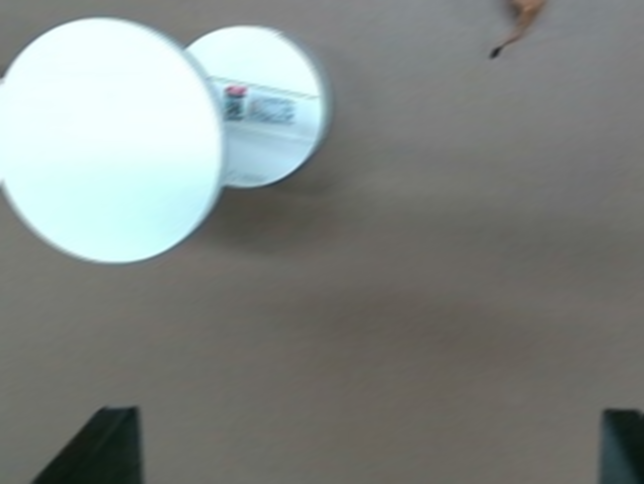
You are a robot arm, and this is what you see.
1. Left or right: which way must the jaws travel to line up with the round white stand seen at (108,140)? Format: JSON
{"answer": "left"}
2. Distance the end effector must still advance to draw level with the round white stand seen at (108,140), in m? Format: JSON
{"answer_m": 0.207}
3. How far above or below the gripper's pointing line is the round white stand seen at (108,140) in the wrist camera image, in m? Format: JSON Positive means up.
{"up_m": 0.040}
